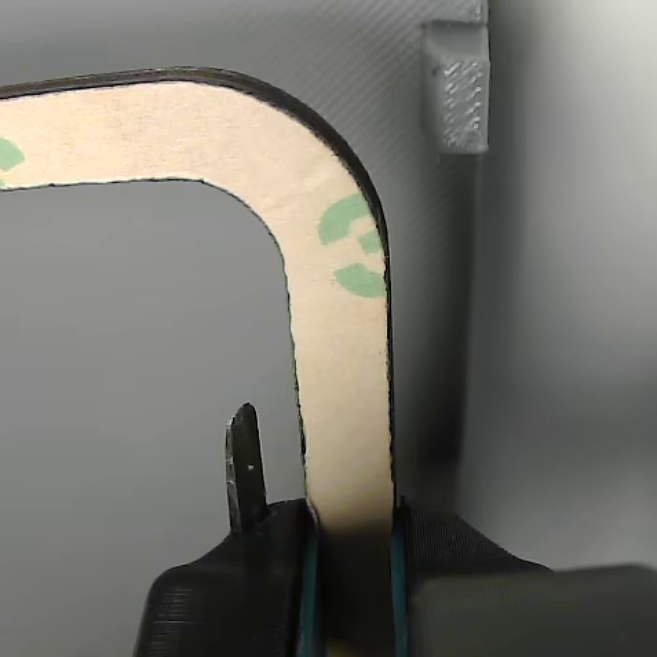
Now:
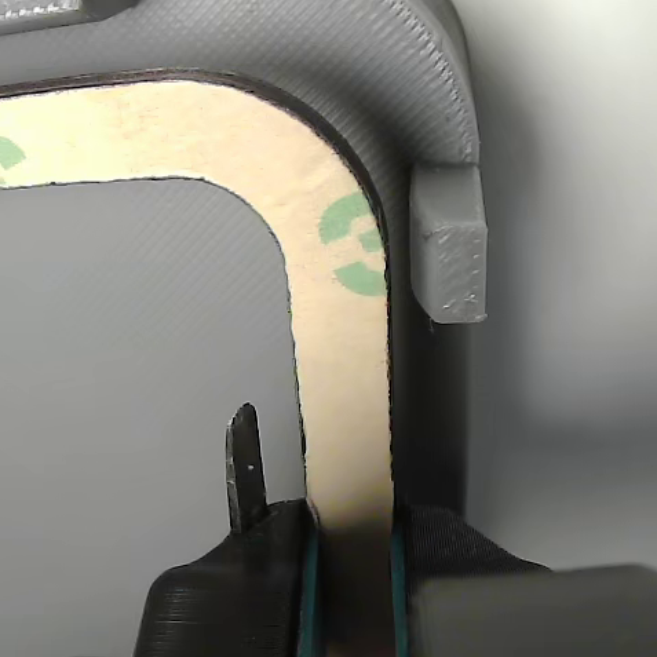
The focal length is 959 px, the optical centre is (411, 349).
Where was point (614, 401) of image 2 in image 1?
[619, 299]
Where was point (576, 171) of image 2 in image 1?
[584, 70]
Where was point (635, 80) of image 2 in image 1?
out of view
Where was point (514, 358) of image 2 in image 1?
[521, 250]
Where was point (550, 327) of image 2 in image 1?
[557, 220]
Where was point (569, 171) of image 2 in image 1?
[577, 69]
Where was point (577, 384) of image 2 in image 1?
[583, 280]
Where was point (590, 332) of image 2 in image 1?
[595, 227]
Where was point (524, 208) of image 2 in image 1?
[534, 103]
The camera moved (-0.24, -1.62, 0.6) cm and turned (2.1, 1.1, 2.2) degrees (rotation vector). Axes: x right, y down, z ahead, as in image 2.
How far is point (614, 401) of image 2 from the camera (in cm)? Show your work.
Match in image 1: (619, 299)
Lens distortion: small
With the camera's turn undone = (619, 299) rotated by (-2.1, -1.1, -2.2) degrees = (598, 327)
Disparity in y = 327 − 401 = -74 px
Pixels from centre = 327 − 349 = -22 px
Depth = (focal length × move down − pixels from centre × move ahead) / disparity = (959 × (-1.62) − (-22) × 0.6) / (-74) = (-1553.58 − (-13.2)) / (-74) = -1540.38 / (-74) = 20.8 cm
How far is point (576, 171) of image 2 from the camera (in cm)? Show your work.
Match in image 1: (584, 70)
Lens distortion: too large to triangulate
Depth by eye ≈ 17.3 cm
